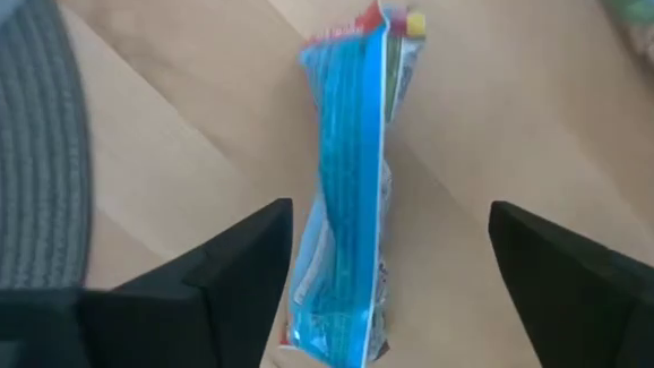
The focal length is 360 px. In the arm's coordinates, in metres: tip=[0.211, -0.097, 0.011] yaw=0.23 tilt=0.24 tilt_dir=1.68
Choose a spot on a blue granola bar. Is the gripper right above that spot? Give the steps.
Blue granola bar: at (341, 187)
Spot straight below the gripper: (385, 203)
Error right in the picture ≈ -0.015 m
Error up in the picture ≈ 0.013 m
Picture right, in the arm's axes = (cos(yaw), sin(yaw)) = (cos(0.23), sin(0.23)) = (0.974, 0.228)
Picture up, in the arm's axes = (-sin(yaw), cos(yaw)) = (-0.228, 0.974)
Move = error right × picture right + error up × picture up = -0.015 × (0.974, 0.228) + 0.013 × (-0.228, 0.974) = (-0.018, 0.009) m
New position = tip + move = (0.211, -0.097) + (-0.018, 0.009) = (0.193, -0.088) m
Length of the move = √((-0.018)² + 0.009²) = 0.02012 m
Lined up (within 0.02 m)? 0.02012 ≥ 0.02, so no
